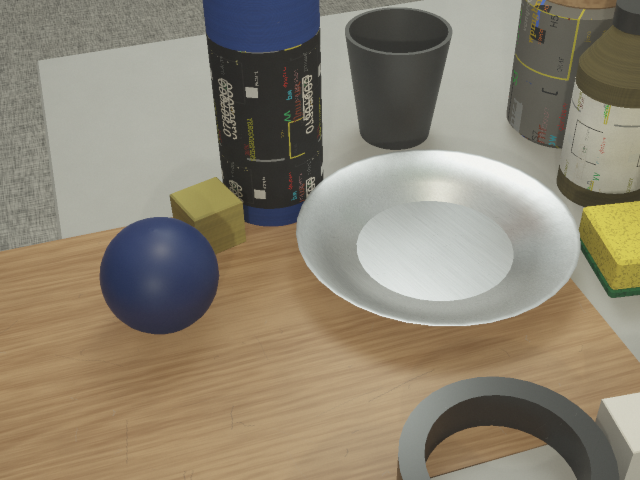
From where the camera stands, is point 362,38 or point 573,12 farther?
point 362,38

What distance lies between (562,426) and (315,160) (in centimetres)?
23.6

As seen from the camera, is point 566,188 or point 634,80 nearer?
point 634,80

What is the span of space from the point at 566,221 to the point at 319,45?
18.9cm

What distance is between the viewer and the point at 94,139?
663mm

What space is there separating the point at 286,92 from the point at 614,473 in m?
0.277

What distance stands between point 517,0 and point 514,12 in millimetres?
28

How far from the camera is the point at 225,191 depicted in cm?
54.7

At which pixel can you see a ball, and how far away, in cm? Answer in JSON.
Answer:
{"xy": [159, 275], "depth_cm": 45.4}

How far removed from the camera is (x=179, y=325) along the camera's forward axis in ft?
1.550

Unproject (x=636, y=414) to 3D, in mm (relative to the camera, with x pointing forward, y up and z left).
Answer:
(406, -83, -150)

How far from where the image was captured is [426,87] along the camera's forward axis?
0.608m

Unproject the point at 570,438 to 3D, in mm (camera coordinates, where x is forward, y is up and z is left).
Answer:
(413, -96, -121)

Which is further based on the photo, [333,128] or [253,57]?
[333,128]

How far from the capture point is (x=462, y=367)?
18.61 inches

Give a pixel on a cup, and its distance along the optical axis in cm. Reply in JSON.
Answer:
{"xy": [396, 78], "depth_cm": 59.6}

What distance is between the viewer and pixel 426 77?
0.601m

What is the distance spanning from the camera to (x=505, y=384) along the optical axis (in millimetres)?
431

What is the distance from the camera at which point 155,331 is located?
0.474 m
